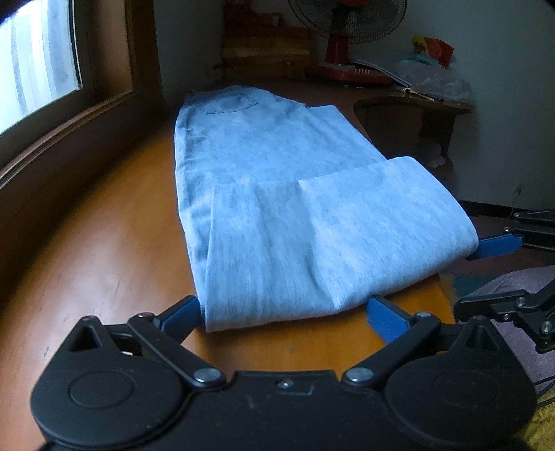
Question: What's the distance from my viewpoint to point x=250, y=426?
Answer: ~4.5 centimetres.

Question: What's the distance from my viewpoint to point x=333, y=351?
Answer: ~14.0 centimetres.

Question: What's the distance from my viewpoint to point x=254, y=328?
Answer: ~15.4 centimetres.

